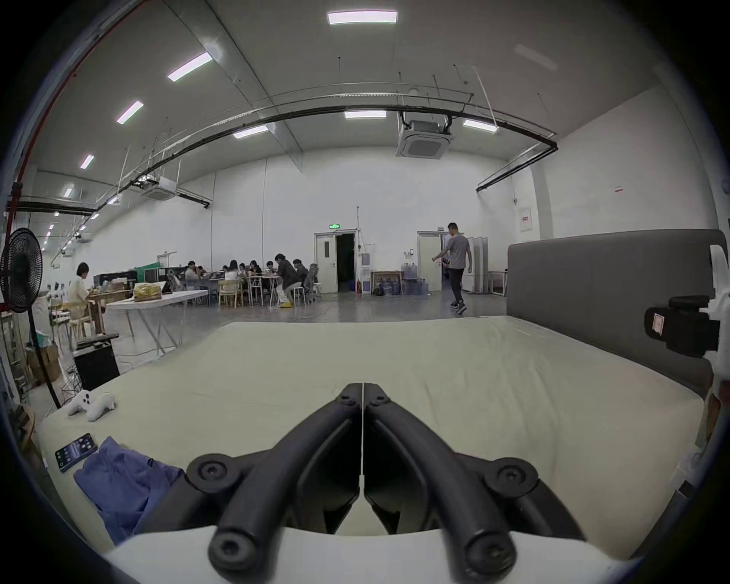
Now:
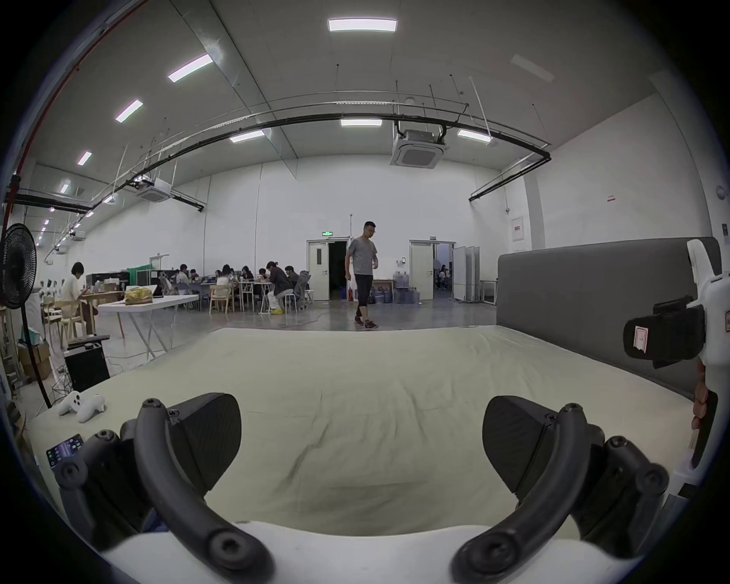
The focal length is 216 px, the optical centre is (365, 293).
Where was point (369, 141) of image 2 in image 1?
[374, 133]
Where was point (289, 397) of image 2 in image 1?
[302, 389]
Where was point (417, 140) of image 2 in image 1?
[422, 131]
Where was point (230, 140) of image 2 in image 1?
[234, 136]
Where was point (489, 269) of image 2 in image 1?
[497, 260]
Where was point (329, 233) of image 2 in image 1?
[336, 225]
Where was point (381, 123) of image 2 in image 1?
[386, 115]
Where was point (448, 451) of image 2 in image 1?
[462, 440]
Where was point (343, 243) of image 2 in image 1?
[351, 235]
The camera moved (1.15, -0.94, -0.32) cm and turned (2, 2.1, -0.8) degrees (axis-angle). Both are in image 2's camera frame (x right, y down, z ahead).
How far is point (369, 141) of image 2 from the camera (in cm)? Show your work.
Same point in image 1: (374, 133)
Lens distortion: too large to triangulate
Depth ≈ 610.2 cm
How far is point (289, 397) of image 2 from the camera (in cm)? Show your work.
Same point in image 1: (302, 389)
Lens distortion: too large to triangulate
Depth ≈ 55.6 cm
